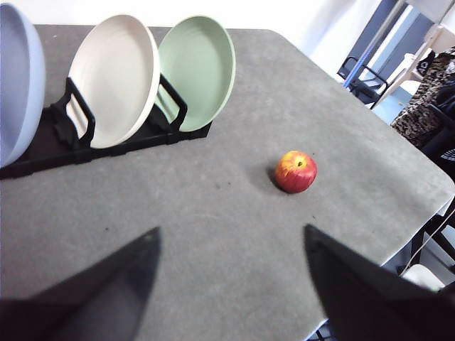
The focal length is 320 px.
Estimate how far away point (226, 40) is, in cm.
53.2
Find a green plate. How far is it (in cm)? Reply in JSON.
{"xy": [196, 50], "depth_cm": 59.0}
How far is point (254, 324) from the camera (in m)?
0.414
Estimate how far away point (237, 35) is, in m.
1.011
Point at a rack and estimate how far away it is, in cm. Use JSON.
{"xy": [55, 147], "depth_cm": 49.2}
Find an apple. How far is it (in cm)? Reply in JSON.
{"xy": [296, 170], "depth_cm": 56.0}
